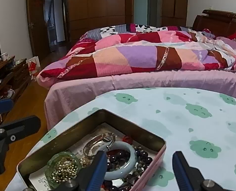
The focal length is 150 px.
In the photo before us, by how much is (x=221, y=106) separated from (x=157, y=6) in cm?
331.2

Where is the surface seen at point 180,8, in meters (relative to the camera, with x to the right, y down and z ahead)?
(1.345, -2.088, 2.889)

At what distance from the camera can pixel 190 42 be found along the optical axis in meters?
1.186

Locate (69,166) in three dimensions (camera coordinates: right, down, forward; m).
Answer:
(-0.082, 0.111, 0.216)

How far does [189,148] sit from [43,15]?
4.251 meters

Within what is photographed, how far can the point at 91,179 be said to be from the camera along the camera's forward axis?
0.077 meters

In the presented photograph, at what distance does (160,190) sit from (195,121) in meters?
0.186

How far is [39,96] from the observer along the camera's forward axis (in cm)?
176.1

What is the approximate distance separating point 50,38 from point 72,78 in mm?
3961

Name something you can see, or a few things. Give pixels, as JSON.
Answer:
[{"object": "pink metal tin", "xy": [137, 190]}, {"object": "pale jade bangle", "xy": [127, 170]}]

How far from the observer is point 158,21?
3.007 m

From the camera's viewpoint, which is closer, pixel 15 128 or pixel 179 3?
pixel 15 128

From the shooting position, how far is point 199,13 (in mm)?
2492

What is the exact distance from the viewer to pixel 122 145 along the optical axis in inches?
9.32

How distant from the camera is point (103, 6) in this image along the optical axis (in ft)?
9.260

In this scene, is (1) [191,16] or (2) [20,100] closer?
(2) [20,100]

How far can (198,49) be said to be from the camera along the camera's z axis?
1.078m

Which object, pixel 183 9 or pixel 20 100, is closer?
pixel 20 100
